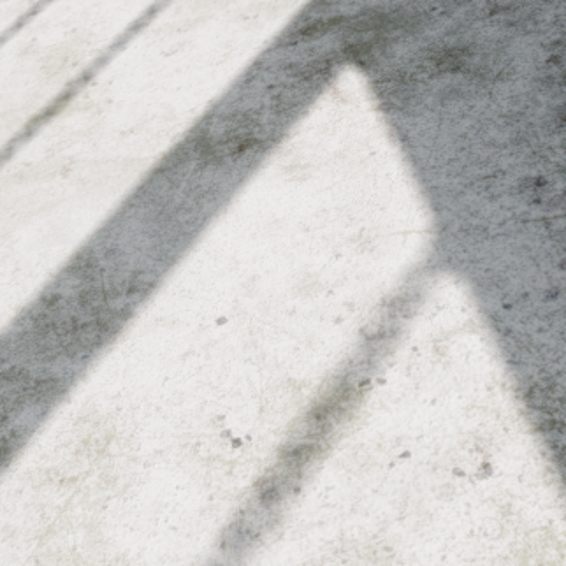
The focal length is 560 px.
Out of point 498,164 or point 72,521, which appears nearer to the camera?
point 72,521

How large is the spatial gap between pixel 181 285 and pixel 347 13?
104 centimetres

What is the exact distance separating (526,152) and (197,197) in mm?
781

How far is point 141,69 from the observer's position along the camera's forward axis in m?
1.81

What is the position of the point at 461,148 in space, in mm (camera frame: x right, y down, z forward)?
(411, -316, 1447)

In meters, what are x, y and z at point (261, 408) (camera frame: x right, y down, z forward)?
(-0.05, 0.26, 1.13)

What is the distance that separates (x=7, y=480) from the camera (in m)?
1.10

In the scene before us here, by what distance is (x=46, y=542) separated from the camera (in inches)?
40.4

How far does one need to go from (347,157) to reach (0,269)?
0.96 meters

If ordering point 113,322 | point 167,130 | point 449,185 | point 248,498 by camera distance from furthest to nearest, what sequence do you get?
point 167,130 → point 449,185 → point 113,322 → point 248,498

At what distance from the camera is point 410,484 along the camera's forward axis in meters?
1.03

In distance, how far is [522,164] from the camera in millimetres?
1397

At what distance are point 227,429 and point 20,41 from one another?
1.73 metres

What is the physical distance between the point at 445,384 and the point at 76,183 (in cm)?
111

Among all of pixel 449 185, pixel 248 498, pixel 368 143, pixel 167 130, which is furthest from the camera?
pixel 167 130

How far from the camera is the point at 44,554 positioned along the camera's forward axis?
1.01 m

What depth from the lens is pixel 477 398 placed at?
3.63 ft

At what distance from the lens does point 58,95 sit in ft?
5.92

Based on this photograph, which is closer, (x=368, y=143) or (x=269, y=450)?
(x=269, y=450)

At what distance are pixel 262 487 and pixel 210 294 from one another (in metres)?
0.46

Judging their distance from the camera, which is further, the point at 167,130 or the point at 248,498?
the point at 167,130

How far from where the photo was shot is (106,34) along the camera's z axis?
195 centimetres

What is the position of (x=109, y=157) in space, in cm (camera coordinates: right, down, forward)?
(-51, -37, 161)
